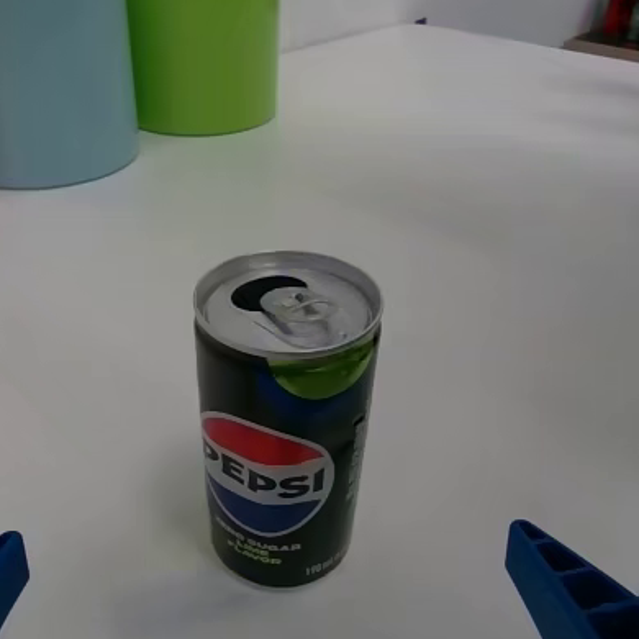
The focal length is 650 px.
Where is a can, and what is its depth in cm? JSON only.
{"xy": [285, 425], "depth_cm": 17.2}
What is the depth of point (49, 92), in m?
0.447
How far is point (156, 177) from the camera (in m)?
0.502
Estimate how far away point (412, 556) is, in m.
0.231
